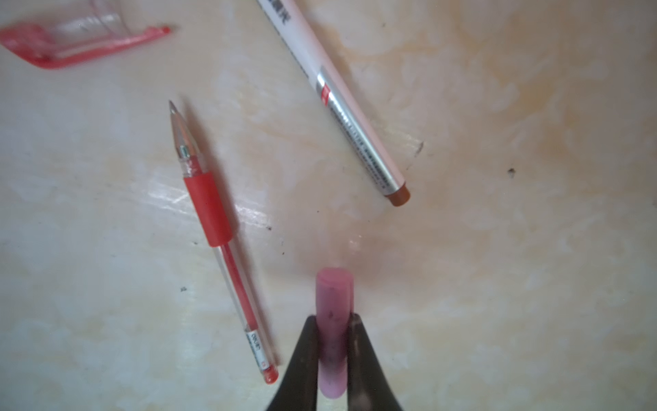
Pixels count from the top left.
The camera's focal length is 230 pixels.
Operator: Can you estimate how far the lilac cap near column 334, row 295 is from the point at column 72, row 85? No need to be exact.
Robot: Around 5 inches, point to point.
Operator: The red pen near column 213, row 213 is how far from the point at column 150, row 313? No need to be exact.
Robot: approx 3 inches
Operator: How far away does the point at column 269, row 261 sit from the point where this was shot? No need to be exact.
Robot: The depth is 4 inches.
